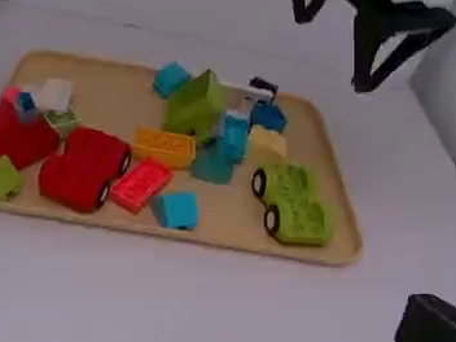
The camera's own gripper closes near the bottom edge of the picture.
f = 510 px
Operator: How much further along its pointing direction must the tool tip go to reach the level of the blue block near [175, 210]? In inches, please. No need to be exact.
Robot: 12 in
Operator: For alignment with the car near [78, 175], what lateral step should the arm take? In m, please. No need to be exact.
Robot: 0.07 m left
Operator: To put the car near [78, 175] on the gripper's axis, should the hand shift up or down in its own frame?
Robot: Down
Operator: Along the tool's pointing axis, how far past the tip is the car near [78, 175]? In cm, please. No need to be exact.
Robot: 33 cm
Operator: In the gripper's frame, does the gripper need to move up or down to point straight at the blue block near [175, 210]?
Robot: Down
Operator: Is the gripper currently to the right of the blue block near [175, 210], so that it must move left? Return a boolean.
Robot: False
